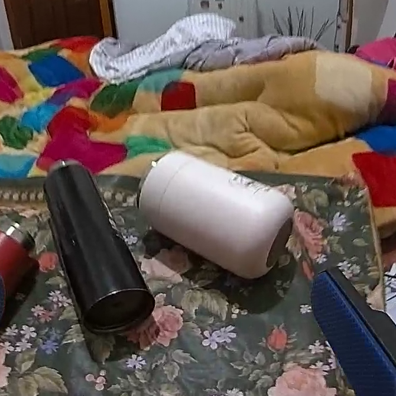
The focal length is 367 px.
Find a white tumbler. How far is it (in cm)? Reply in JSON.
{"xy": [217, 214], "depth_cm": 29.9}
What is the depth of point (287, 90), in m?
0.652
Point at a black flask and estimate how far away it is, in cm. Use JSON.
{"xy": [95, 246], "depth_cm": 30.1}
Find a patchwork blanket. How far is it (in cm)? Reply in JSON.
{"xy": [166, 116], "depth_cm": 74.3}
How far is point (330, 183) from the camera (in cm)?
46.1
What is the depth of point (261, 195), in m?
0.294
